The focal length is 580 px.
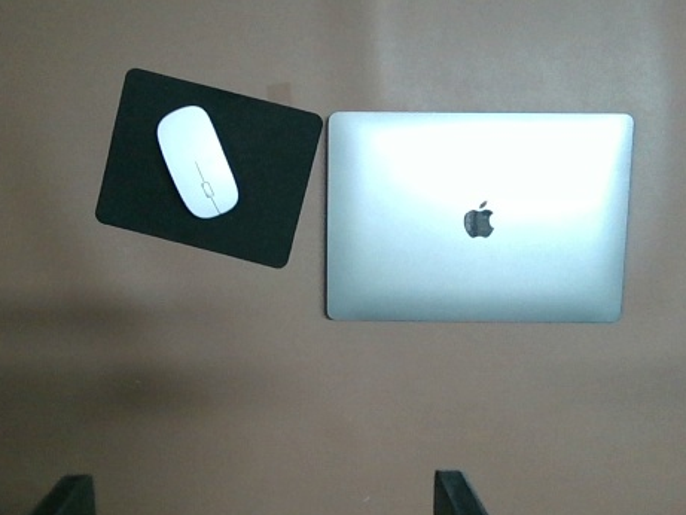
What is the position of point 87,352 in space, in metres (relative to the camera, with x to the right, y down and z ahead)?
(-0.276, 0.102, 0.601)

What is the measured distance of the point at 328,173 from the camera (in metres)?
0.583

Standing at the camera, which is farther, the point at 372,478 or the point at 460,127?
the point at 372,478

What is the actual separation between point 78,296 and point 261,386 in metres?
0.217

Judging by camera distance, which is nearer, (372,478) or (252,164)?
(252,164)

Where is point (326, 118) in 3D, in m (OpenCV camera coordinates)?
(-0.017, -0.140, 0.585)

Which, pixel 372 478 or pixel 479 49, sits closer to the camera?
pixel 479 49

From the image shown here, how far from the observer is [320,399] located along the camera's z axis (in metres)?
0.614

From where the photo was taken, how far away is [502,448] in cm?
62.6

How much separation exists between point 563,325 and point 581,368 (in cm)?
5.1

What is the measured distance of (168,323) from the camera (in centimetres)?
60.1

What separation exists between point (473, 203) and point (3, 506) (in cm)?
61.3

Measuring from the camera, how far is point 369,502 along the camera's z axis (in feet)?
2.061

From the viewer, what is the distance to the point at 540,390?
24.45 inches

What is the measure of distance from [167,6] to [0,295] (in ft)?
1.147

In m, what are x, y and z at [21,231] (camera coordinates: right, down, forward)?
(-0.340, -0.027, 0.585)

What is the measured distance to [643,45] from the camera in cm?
58.7

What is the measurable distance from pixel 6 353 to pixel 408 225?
452mm

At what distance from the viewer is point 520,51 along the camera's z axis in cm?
58.4

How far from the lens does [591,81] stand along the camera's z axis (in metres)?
0.590

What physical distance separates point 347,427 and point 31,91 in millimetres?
482
